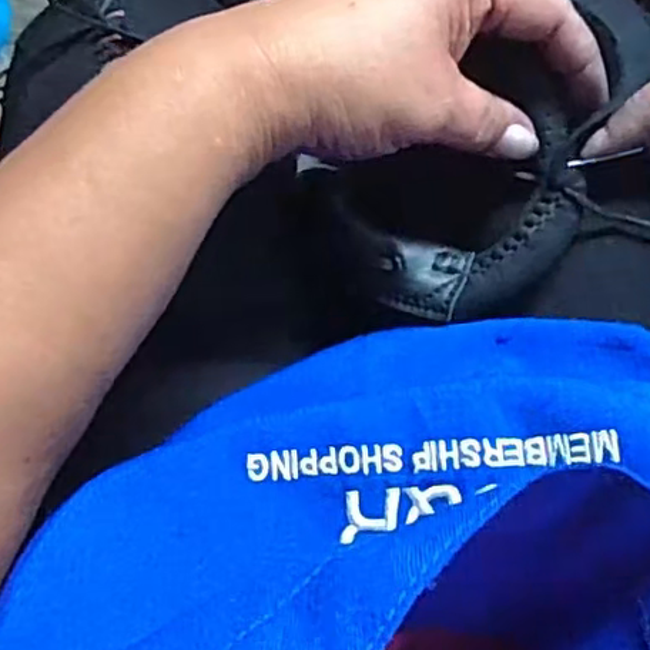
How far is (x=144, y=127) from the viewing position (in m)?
0.212

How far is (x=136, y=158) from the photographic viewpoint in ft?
0.689

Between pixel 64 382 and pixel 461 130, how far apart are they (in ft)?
0.482

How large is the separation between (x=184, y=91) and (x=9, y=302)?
72mm

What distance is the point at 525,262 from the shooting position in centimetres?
29.8

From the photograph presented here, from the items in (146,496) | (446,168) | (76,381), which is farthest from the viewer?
(446,168)

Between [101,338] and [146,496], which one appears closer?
[146,496]

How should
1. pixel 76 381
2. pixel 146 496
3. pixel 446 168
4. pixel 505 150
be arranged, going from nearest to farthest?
pixel 146 496 < pixel 76 381 < pixel 505 150 < pixel 446 168

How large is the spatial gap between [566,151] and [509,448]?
0.144m

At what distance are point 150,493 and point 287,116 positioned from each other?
111mm

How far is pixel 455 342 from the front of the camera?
0.299 meters

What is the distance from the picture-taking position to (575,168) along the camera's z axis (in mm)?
294

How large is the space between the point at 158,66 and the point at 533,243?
0.150m

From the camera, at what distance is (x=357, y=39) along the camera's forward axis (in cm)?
23.2

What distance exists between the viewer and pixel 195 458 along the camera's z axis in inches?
7.71

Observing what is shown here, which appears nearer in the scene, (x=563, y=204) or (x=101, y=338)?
(x=101, y=338)

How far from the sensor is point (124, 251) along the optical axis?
21.2 cm

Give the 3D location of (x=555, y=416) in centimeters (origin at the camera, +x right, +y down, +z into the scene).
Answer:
(5.1, 2.0, 18.4)

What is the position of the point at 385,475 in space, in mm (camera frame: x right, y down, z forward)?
(14, 34, 192)

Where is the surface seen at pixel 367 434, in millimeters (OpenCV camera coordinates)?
(10, 25, 195)

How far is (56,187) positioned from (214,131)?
0.148 ft

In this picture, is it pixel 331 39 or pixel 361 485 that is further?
pixel 331 39

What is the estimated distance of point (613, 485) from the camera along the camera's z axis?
14.1 centimetres
